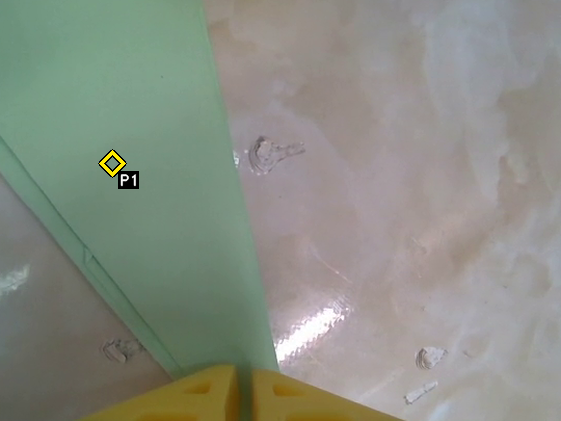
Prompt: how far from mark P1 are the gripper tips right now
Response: 5.7 cm.

